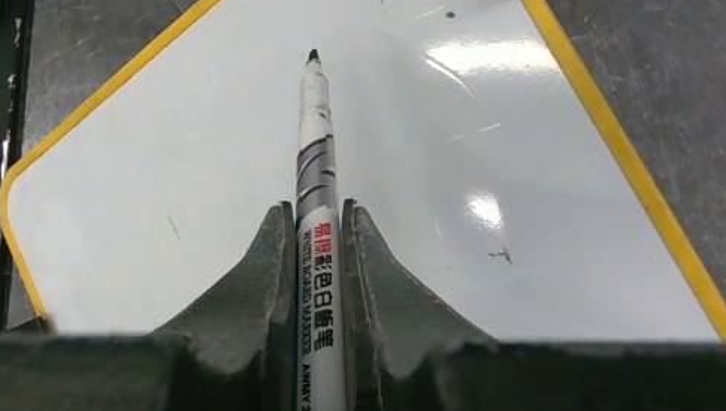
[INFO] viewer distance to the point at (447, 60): 8.2in
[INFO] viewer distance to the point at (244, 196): 9.9in
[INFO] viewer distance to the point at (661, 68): 17.0in
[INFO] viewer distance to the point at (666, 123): 16.8in
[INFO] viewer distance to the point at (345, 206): 5.5in
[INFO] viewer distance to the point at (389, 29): 8.5in
